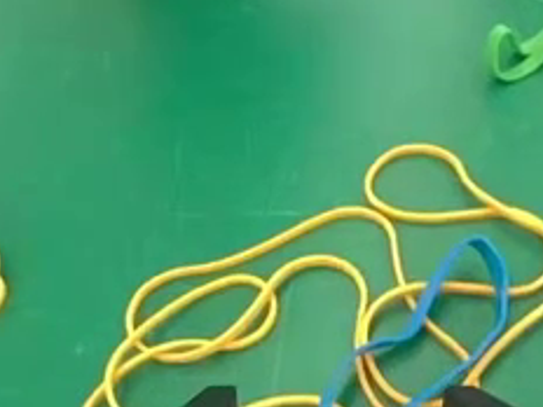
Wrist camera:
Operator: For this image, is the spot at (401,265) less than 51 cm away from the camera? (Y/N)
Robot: Y.
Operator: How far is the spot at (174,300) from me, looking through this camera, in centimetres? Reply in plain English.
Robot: The spot at (174,300) lies at roughly 24.2 cm from the camera.
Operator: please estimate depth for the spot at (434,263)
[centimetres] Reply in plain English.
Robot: The estimated depth of the spot at (434,263) from the camera is 23.8 cm.
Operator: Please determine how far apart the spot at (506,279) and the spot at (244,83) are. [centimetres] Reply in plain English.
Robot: Between the spot at (506,279) and the spot at (244,83), the distance is 14.2 cm.
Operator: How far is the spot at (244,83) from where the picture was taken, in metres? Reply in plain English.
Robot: The depth of the spot at (244,83) is 0.316 m.
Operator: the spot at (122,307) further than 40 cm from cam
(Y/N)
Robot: N.
